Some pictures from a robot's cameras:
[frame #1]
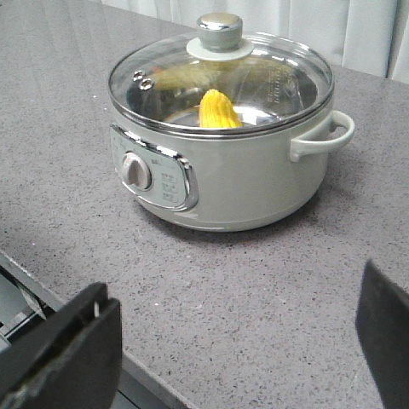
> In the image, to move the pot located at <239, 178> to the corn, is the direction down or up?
up
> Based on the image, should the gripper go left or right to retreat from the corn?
right
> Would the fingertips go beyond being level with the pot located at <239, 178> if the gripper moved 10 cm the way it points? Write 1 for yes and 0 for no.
0
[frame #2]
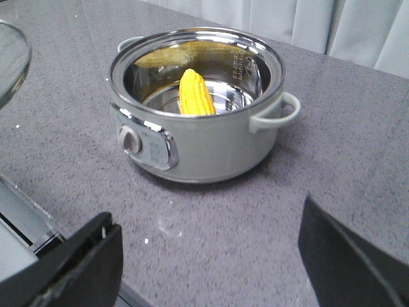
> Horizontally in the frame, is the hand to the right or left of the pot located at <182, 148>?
right
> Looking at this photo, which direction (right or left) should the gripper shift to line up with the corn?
left
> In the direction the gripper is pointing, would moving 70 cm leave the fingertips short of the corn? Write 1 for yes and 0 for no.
0
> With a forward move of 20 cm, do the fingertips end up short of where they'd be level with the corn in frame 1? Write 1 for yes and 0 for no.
1
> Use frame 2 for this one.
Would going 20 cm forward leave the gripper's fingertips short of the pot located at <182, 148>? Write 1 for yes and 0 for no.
1
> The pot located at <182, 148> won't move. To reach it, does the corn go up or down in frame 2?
down
